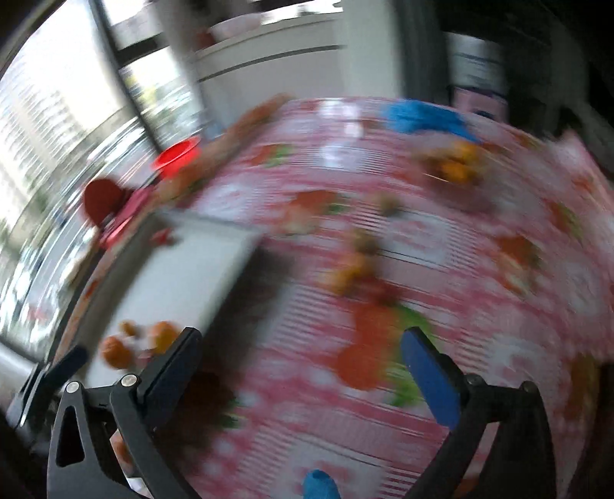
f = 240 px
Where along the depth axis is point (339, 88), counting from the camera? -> It's roughly 1074 millimeters from the lens.
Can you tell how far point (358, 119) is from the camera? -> It's 399 millimeters away.
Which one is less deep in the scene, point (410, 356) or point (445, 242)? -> Point (410, 356) is the nearer one.
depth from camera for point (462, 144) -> Looks like 217 millimeters.
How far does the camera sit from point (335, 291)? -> Approximately 197 millimeters.
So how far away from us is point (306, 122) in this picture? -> Close to 434 millimeters.
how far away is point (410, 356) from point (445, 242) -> Somewhere around 161 millimeters.
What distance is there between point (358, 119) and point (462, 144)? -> About 244 millimeters, straight-line.
